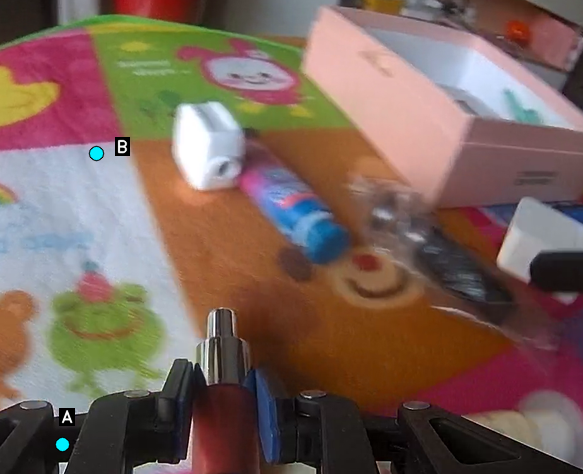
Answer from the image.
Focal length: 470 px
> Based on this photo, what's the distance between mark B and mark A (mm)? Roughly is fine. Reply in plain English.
About 211mm.
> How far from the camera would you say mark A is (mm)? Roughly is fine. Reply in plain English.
The depth is 76mm.
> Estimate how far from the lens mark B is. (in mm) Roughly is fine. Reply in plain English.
Approximately 254mm.
